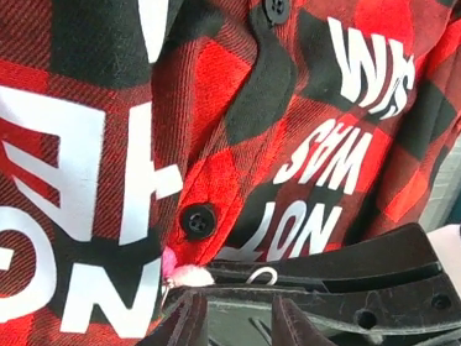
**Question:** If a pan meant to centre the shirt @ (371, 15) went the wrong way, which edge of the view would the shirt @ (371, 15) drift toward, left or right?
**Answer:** right

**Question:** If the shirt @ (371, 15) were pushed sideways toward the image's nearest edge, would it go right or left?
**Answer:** right

